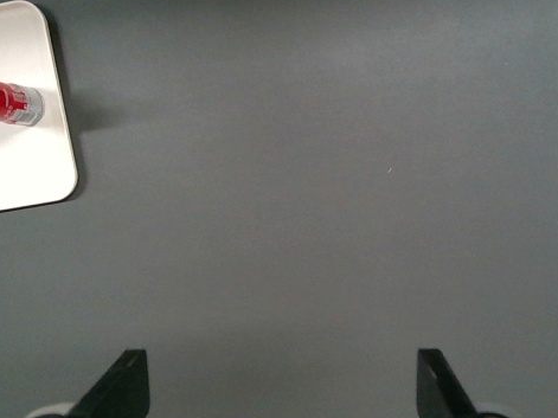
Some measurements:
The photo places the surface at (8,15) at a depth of 0.614 meters.
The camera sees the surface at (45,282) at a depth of 0.643 meters.
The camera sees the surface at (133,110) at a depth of 0.609 meters.
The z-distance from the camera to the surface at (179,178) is 0.610 meters.
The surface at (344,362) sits 0.607 meters from the camera.
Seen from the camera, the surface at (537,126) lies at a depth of 0.553 meters.
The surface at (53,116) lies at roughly 0.620 meters from the camera.
